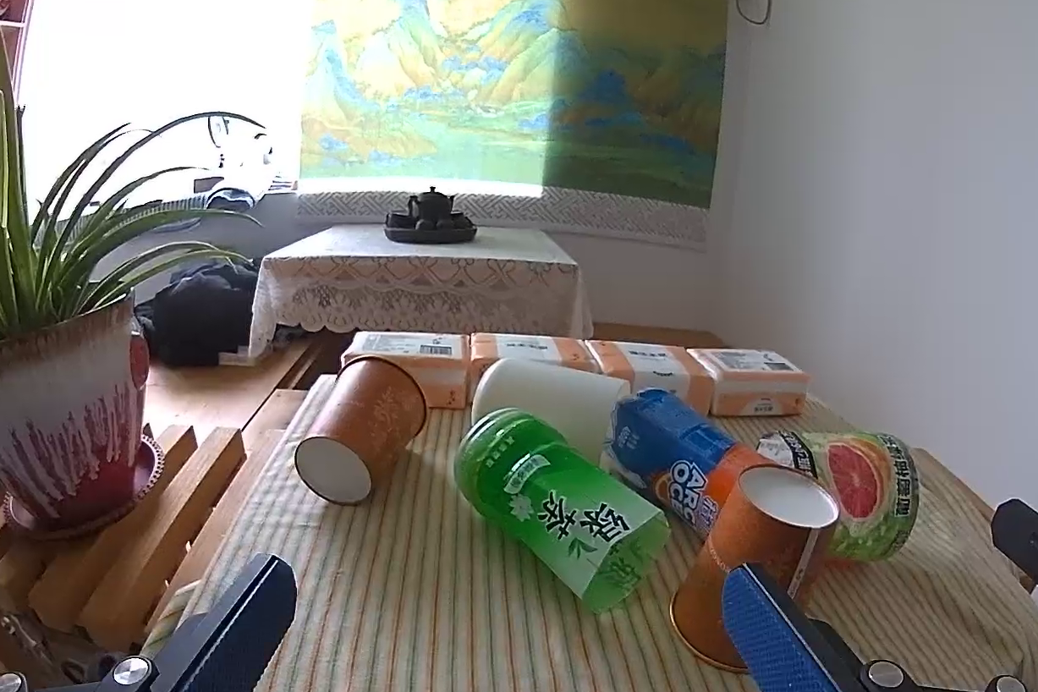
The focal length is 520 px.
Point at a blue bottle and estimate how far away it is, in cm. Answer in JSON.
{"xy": [677, 440], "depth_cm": 31.7}
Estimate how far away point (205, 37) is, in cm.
138.0
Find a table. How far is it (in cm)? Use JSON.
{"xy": [422, 676], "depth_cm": 21.1}
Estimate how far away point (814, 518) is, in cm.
19.7
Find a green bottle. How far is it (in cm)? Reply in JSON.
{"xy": [557, 507], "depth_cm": 25.3}
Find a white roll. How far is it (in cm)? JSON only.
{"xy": [546, 387], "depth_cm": 35.3}
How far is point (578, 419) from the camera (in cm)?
33.7
